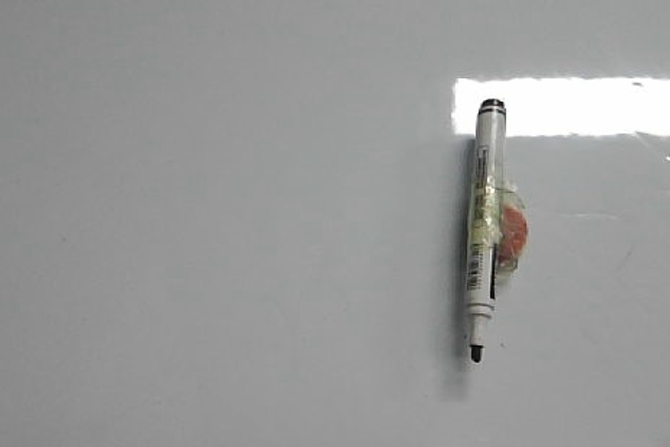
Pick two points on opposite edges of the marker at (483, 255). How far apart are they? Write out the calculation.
True span: about 13.4 cm
Edge pixels: (479, 362), (490, 99)
Span in pixels = sqrt((490 - 479)^2 + (362 - 99)^2) = 263 px
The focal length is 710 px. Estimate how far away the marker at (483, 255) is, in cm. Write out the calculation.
Depth = focal length * true span / span in pixels = 710 * 13.4 / 263 = 36.2 cm
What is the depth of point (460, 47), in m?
0.40
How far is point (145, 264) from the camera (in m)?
0.36
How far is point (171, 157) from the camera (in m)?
0.37
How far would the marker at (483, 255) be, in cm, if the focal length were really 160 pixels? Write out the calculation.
Depth = focal length * true span / span in pixels = 160 * 13.4 / 263 = 8.2 cm
